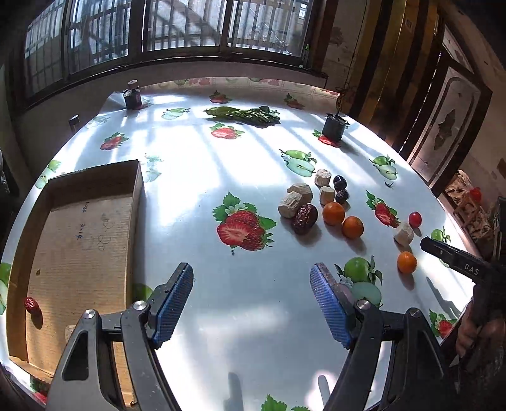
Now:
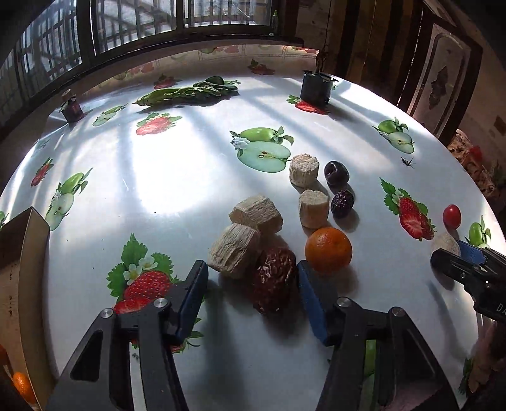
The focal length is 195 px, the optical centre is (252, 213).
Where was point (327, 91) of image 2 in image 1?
[341, 131]
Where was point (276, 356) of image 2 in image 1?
[309, 256]
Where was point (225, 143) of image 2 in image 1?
[277, 155]
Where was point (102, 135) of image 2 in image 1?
[179, 128]
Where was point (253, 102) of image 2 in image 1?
[290, 131]
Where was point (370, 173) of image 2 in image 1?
[360, 186]
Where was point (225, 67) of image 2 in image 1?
[267, 96]
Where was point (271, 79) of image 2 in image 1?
[301, 113]
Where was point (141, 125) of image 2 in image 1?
[213, 130]
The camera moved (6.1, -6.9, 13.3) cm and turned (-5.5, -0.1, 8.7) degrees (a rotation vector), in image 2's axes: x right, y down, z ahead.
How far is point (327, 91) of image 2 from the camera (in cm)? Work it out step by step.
Match in image 1: (341, 131)
Lens distortion: too large to triangulate
Depth ≈ 28.8 cm
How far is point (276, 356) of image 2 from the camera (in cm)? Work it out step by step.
Match in image 1: (309, 256)
Lens distortion: too large to triangulate
Depth ≈ 9.5 cm
